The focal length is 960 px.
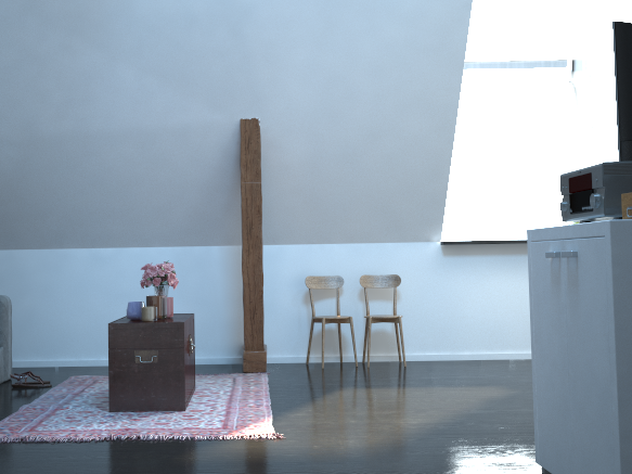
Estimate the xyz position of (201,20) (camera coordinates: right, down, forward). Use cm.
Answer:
(-79, -149, 650)

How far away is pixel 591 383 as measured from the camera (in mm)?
3132

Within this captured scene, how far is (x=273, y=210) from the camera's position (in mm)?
7584

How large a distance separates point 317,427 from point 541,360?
4.80 feet

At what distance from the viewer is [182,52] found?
6.65 metres

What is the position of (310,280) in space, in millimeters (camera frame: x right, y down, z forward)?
(-47, 343, 7672)

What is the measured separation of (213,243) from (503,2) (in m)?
2.89

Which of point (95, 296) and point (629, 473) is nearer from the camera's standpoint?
point (629, 473)

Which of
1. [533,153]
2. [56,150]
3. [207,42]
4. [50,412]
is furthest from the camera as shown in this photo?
[533,153]

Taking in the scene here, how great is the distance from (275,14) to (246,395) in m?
2.56

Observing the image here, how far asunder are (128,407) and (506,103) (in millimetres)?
9885

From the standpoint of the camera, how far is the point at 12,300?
766 cm

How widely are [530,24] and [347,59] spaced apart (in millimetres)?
1607

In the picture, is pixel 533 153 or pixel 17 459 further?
pixel 533 153

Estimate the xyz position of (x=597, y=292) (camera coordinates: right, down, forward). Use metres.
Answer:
(0.86, 0.17, 3.05)

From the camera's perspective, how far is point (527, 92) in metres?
14.0

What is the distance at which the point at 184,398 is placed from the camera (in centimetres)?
531

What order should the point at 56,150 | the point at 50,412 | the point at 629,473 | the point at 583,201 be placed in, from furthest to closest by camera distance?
1. the point at 56,150
2. the point at 50,412
3. the point at 583,201
4. the point at 629,473

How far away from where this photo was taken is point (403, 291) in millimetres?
7863

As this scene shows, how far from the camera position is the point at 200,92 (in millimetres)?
6863

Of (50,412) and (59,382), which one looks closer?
(50,412)

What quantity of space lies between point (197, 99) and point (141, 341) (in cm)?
224

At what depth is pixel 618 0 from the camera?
6.84 meters
